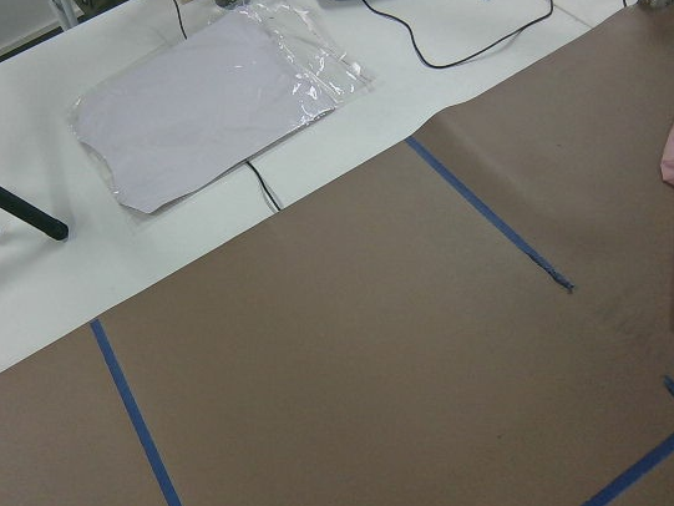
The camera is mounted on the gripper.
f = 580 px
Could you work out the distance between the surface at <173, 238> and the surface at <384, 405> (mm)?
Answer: 395 mm
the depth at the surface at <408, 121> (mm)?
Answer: 835 mm
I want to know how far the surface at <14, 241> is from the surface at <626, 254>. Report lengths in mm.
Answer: 758 mm
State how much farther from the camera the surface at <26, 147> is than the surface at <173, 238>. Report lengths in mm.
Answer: 125 mm
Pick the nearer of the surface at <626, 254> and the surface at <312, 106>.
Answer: the surface at <626, 254>
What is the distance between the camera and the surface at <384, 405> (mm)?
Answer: 507 mm
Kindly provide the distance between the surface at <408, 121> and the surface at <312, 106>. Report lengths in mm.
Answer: 145 mm
